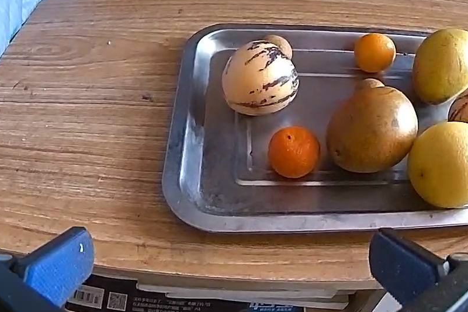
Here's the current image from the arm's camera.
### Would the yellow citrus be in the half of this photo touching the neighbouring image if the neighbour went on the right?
Yes.

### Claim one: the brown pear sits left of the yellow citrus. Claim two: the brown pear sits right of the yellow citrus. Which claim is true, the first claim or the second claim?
The first claim.

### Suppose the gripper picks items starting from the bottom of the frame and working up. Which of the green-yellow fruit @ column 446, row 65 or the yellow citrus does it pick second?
The green-yellow fruit.

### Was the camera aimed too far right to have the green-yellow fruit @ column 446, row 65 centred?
No.

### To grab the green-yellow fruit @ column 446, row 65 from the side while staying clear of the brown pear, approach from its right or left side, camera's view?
Right.

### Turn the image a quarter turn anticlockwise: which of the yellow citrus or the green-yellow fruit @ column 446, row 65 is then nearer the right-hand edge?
The yellow citrus.

